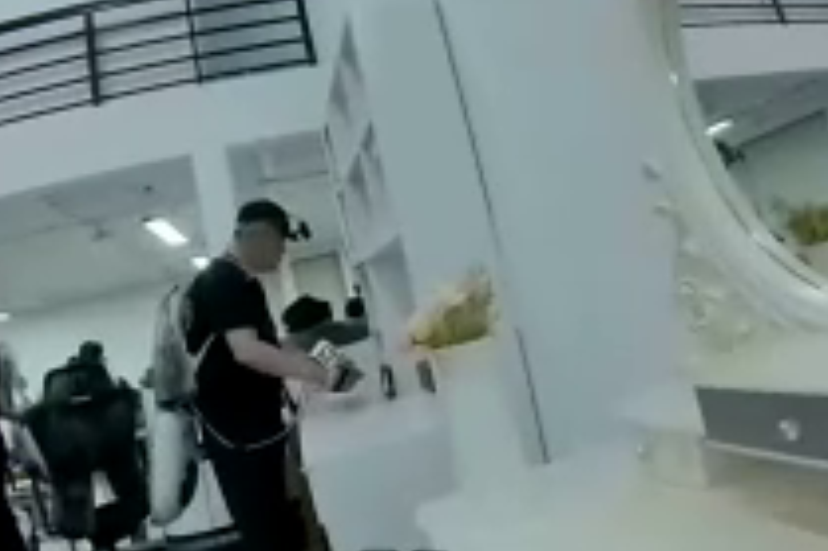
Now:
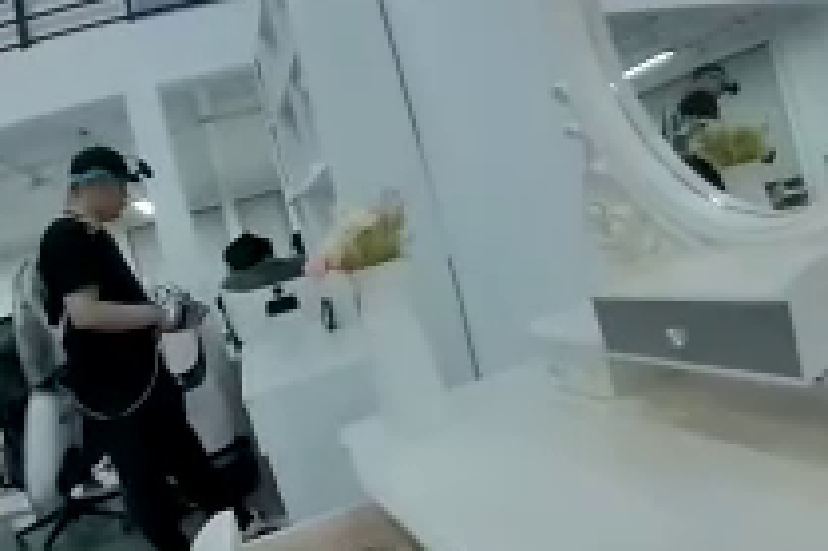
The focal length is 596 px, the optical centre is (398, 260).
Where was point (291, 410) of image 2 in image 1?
[348, 479]
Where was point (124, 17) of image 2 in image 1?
[194, 80]
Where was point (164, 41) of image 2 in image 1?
[233, 104]
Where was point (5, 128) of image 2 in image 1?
[74, 181]
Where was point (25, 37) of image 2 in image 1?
[98, 94]
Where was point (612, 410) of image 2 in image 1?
[708, 499]
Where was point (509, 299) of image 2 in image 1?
[582, 376]
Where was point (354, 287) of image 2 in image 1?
[429, 359]
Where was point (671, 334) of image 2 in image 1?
[784, 427]
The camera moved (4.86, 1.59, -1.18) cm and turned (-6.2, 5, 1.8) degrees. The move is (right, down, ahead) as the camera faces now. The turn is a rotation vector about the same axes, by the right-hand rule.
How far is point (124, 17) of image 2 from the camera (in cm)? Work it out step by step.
In image 1: (194, 80)
Lens distortion: too large to triangulate
Estimated depth ≈ 351.9 cm
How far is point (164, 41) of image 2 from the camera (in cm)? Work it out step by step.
In image 1: (233, 104)
Lens distortion: too large to triangulate
Estimated depth ≈ 356.7 cm
